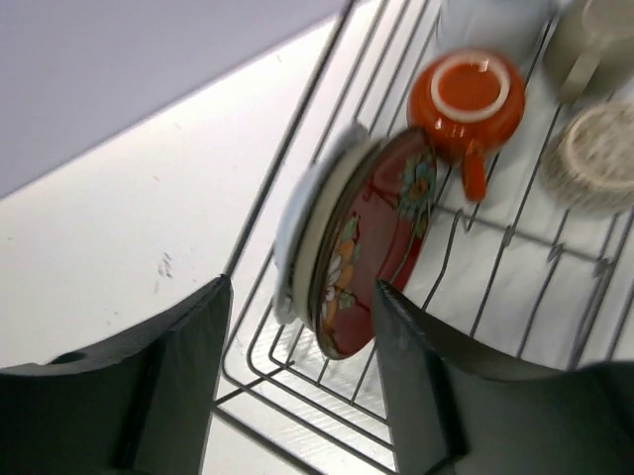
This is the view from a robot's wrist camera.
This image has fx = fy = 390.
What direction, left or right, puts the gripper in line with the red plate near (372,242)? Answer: right
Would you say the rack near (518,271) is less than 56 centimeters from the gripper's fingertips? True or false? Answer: true
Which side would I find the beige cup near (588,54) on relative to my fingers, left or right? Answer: right
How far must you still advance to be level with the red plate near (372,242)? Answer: 8.1 centimeters
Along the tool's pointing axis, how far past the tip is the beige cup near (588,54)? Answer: 18.4 centimeters
